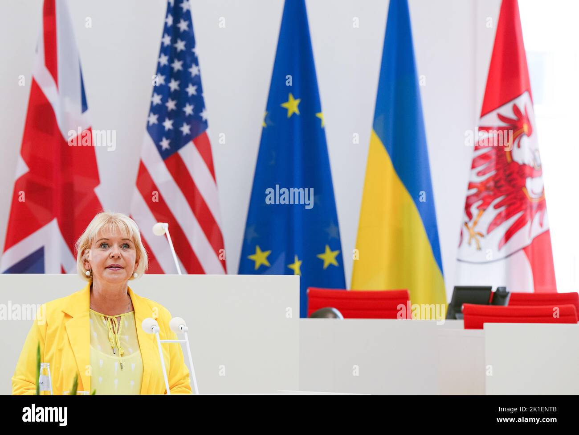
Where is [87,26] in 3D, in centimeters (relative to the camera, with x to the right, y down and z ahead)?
(-184, -174, 1314)

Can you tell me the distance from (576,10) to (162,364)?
11139mm

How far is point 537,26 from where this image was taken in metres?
14.5

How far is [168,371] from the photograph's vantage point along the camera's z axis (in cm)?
480

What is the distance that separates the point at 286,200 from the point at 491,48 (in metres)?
3.11

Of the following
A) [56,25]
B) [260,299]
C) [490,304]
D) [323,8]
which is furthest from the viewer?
[323,8]

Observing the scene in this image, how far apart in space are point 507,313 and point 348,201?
18.2 ft

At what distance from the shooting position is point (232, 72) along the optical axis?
13508mm

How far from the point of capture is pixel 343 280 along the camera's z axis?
12391mm

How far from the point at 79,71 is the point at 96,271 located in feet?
24.1

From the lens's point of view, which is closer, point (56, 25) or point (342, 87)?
point (56, 25)

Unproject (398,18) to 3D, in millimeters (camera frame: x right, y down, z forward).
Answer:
(971, -1771, 12820)

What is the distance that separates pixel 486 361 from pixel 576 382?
1.56 ft

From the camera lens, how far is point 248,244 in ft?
40.4

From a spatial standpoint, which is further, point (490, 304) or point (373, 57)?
point (373, 57)

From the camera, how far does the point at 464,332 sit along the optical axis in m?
8.70

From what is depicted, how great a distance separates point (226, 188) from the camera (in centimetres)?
1341

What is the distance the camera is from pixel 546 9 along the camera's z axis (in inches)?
572

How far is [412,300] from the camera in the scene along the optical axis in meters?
12.2

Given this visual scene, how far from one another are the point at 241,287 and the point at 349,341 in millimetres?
1637

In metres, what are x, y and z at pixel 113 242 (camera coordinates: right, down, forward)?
(-0.59, 0.08, 4.85)
